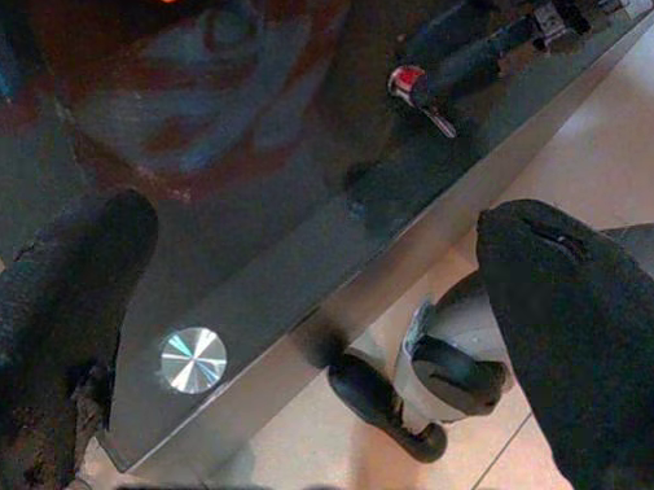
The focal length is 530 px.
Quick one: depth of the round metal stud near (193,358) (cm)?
Approx. 23.0 cm
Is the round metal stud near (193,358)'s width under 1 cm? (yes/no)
No
